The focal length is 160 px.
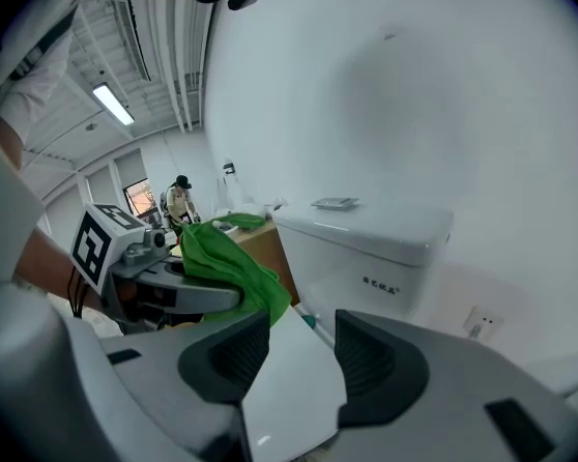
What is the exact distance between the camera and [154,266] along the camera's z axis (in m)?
0.14

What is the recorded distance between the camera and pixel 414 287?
0.425ft

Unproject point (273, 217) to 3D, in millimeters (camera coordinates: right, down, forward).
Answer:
(-38, -35, 391)

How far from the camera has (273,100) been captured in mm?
565

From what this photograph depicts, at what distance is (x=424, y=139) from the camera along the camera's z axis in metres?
0.21

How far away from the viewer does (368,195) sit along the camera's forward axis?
37.3cm

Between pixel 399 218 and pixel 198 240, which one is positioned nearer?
pixel 198 240

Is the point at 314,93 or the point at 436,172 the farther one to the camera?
the point at 314,93

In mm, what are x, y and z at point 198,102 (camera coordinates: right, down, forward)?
(-1665, -2308, 2155)

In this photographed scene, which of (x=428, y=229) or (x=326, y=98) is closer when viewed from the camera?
(x=428, y=229)

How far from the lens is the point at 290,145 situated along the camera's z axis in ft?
1.95

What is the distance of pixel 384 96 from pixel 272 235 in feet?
1.63

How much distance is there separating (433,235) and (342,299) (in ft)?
0.62

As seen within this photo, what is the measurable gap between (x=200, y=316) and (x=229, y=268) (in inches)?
2.53

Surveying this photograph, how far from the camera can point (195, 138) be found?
296.6cm

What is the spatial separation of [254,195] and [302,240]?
1.06m

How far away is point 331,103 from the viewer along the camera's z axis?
0.35m

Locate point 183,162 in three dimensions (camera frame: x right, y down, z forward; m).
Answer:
(-2.326, -1.506, 2.967)

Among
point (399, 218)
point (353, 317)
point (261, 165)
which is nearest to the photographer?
point (353, 317)

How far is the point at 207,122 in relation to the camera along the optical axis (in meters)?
2.26

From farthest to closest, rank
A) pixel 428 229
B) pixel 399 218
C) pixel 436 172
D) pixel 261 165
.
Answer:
1. pixel 261 165
2. pixel 436 172
3. pixel 399 218
4. pixel 428 229

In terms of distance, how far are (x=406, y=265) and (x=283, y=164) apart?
2.230 feet

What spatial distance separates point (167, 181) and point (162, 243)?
3883 millimetres
